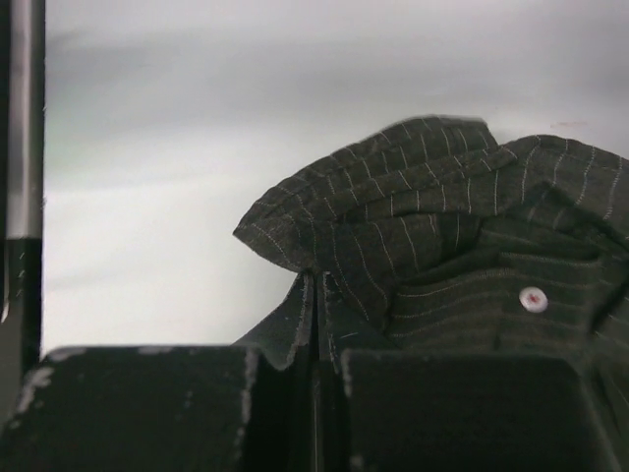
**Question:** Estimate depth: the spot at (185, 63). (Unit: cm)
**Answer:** From the viewpoint of this photo, the spot at (185, 63) is 23.0 cm away.

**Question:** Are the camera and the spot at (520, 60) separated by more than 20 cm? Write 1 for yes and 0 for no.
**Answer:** 1

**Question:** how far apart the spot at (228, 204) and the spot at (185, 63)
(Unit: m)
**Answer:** Taking depth into account, the spot at (228, 204) and the spot at (185, 63) are 0.093 m apart.

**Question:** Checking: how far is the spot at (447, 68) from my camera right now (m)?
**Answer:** The spot at (447, 68) lies at roughly 0.240 m from the camera.

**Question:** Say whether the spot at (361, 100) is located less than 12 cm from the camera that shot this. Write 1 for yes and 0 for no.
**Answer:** 0

